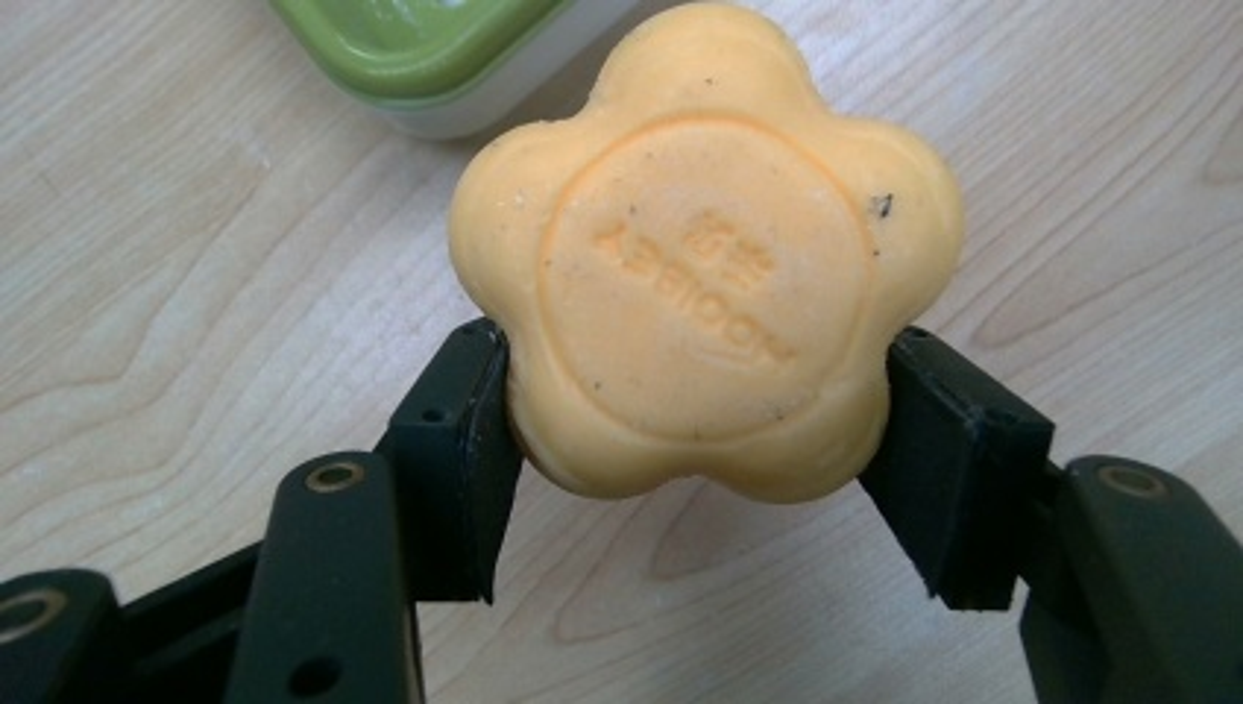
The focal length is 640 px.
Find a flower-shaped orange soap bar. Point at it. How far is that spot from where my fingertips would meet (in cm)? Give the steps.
Where the fingertips would meet: pixel (678, 363), depth ≈ 11.2 cm
Flower-shaped orange soap bar: pixel (705, 233), depth ≈ 6.6 cm
Ahead = object depth − fingertip depth = 6.6 − 11.2 = -4.6 cm
Right of the fingertips ≈ -0.1 cm
Down from the fingertips ≈ -1.4 cm
Distance = √(ahead² + right² + down²) = √((-4.6)² + (-0.1)² + (-1.4)²) = 4.8 cm
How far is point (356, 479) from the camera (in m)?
0.068
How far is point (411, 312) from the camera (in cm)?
15.3
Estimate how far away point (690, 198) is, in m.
0.065
